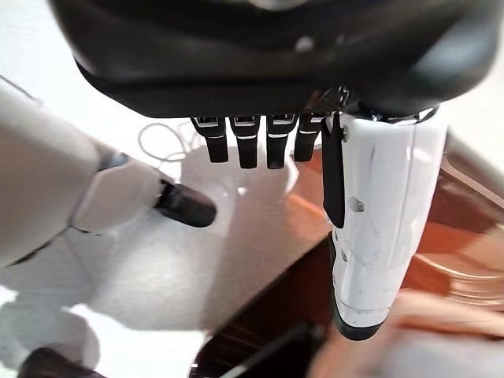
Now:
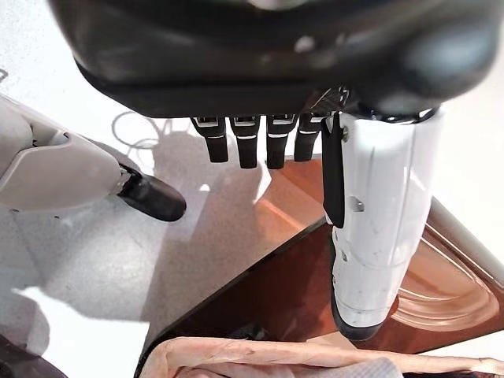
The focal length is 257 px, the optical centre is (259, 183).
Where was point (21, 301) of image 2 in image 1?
[72, 318]
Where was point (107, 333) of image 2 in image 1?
[157, 343]
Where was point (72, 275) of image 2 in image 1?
[118, 288]
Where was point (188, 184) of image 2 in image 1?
[216, 188]
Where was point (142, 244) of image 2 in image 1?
[179, 252]
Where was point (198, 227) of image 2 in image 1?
[232, 230]
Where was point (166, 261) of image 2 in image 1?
[205, 266]
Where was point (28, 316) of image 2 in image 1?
[81, 333]
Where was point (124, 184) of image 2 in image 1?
[159, 196]
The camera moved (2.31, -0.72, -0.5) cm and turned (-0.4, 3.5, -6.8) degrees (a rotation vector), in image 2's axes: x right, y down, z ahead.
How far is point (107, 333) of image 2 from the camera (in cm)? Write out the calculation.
Same point in image 1: (157, 343)
Lens distortion: small
Without the rotation = (157, 343) rotated by (0.4, -3.5, 6.8) degrees = (120, 331)
Disparity in x = 120 − 107 = 13 px
Pixels from centre = 120 − 259 = -139 px
Depth = (focal length × move right − pixels from centre × move ahead) ÷ disparity = (257 × 2.31 − (-139) × (-0.5)) ÷ 13 = (593.67 − 69.5) ÷ 13 = 524.17 ÷ 13 = 40.3 cm
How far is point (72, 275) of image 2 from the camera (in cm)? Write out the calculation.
Same point in image 1: (118, 288)
Lens distortion: small
Without the rotation = (118, 288) rotated by (0.4, -3.5, 6.8) degrees = (85, 271)
Disparity in x = 85 − 72 = 13 px
Pixels from centre = 85 − 259 = -174 px
Depth = (focal length × move right − pixels from centre × move ahead) ÷ disparity = (257 × 2.31 − (-174) × (-0.5)) ÷ 13 = (593.67 − 87) ÷ 13 = 506.67 ÷ 13 = 39.0 cm
